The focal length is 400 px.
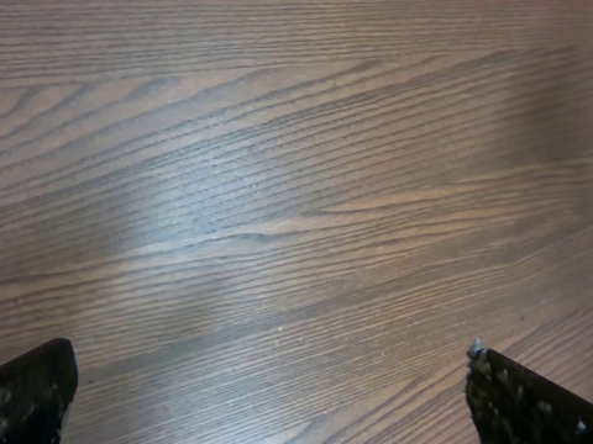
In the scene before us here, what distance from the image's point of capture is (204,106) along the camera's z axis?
30.2cm

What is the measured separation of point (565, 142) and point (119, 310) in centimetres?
47.3

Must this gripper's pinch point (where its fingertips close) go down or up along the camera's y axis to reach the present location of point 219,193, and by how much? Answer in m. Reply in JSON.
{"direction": "up", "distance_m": 0.056}

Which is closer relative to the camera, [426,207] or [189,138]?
[189,138]

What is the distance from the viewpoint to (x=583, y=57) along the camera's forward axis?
46.3 centimetres

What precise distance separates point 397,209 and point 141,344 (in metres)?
0.237

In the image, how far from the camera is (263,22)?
32.3 cm

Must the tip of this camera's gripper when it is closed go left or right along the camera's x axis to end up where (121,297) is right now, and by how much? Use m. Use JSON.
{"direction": "left", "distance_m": 0.117}

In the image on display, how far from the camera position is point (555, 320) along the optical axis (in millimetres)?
428

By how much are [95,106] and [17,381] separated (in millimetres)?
246

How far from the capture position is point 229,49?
1.021 ft

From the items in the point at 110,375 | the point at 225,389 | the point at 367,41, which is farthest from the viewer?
the point at 367,41

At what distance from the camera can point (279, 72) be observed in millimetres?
326

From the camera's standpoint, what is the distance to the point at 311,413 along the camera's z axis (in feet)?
1.057

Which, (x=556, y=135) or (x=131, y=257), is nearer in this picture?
(x=131, y=257)

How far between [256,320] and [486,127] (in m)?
0.293

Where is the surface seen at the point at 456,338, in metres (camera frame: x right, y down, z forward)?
(0.148, 0.109, 0.379)

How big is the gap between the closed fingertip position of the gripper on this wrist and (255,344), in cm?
22.3

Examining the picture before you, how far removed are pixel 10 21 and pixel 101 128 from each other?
0.089 meters

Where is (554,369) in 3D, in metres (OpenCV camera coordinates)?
(0.266, 0.153, 0.424)

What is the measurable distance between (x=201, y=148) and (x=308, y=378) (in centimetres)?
19.9

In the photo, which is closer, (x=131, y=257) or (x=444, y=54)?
(x=131, y=257)

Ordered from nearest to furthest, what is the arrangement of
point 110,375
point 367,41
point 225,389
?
point 110,375, point 225,389, point 367,41

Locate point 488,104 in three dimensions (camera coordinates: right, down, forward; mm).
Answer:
(191, -118, 407)

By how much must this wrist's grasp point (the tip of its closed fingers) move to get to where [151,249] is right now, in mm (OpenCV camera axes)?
(-99, -14, 188)

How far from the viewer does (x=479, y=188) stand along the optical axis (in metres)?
0.398

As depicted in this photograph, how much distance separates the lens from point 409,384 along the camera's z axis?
358 millimetres
